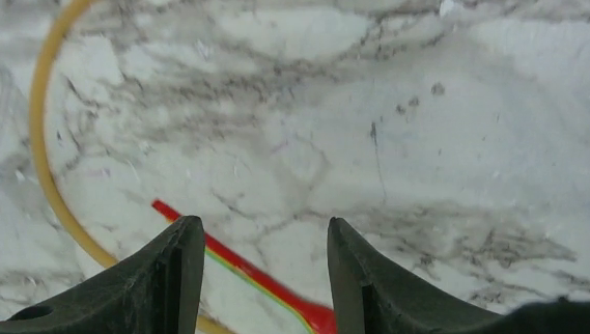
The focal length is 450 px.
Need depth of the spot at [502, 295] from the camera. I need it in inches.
8.9 in
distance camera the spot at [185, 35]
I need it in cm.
23.8 cm
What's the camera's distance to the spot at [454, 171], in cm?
21.8 cm
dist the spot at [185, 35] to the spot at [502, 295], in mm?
210 mm
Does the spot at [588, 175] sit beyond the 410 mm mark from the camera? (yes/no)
no
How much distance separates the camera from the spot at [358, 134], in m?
0.227 m
